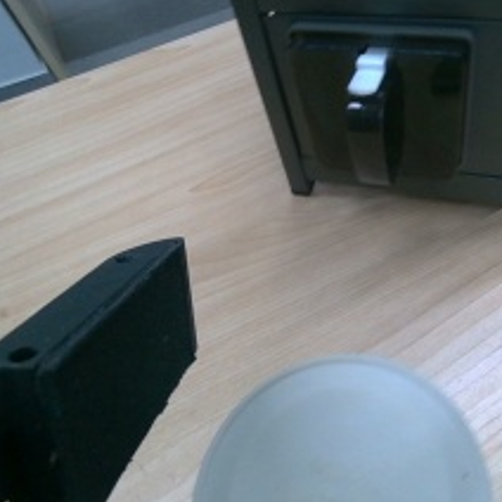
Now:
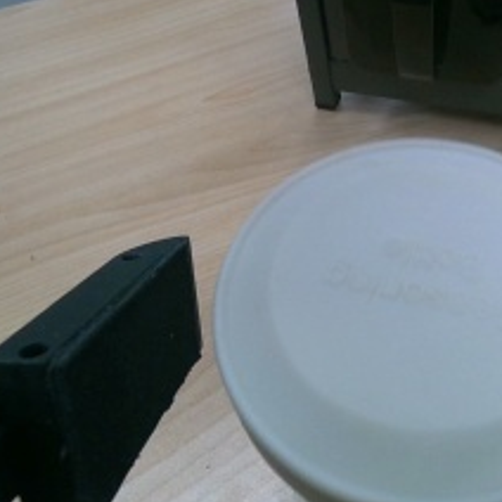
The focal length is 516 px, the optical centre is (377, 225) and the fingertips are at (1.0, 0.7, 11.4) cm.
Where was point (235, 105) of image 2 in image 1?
[218, 195]
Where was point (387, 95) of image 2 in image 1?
[355, 183]
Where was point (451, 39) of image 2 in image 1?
[406, 144]
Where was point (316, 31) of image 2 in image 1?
[285, 133]
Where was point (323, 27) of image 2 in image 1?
[291, 130]
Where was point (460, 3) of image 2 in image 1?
[409, 119]
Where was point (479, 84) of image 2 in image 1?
[434, 178]
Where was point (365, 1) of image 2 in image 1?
[325, 118]
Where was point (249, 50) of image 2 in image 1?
[229, 137]
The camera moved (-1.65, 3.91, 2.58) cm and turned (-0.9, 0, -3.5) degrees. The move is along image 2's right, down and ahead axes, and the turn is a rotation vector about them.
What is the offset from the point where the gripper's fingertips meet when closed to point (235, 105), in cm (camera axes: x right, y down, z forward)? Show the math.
Same point in image 1: (218, 195)
Lens distortion: small
With the camera's turn undone = (218, 195) rotated by (0.9, 0, 3.5) degrees = (220, 177)
Disparity in y = 177 − 105 = 72 px
Pixels from centre = 177 − 225 = -48 px
Depth = (focal length × move down − pixels from centre × move ahead) ÷ disparity = (516 × 3.91 − (-48) × 2.58) ÷ 72 = (2017.56 − (-123.84)) ÷ 72 = 2141.4 ÷ 72 = 29.7 cm
Right of the camera = (x − centre x) × depth ÷ focal length = (235 − 377) × 29.7 ÷ 516 = -8.2 cm
Down from the camera = (y − centre y) × depth ÷ focal length = (105 − 225) × 29.7 ÷ 516 = -6.9 cm
Offset = (right, down, depth) − fingertips = (-8.2, -6.9, 29.7) − (1.0, 0.7, 11.4) = (-9.2, -7.6, 18.3) cm
Is that point where the fingertips would close? no
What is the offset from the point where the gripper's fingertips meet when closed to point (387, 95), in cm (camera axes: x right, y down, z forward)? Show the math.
Same point in image 1: (355, 183)
Lens distortion: small
With the camera's turn undone = (355, 183) rotated by (0.9, 0, 3.5) degrees = (358, 174)
Disparity in y = 174 − 95 = 79 px
Pixels from centre = 174 − 225 = -51 px
Depth = (focal length × move down − pixels from centre × move ahead) ÷ disparity = (516 × 3.91 − (-51) × 2.58) ÷ 79 = (2017.56 − (-131.58)) ÷ 79 = 2149.14 ÷ 79 = 27.2 cm
Right of the camera = (x − centre x) × depth ÷ focal length = (387 − 377) × 27.2 ÷ 516 = 0.5 cm
Down from the camera = (y − centre y) × depth ÷ focal length = (95 − 225) × 27.2 ÷ 516 = -6.9 cm
Offset = (right, down, depth) − fingertips = (0.5, -6.9, 27.2) − (1.0, 0.7, 11.4) = (-0.5, -7.6, 15.8) cm
Is that point where the fingertips would close? no
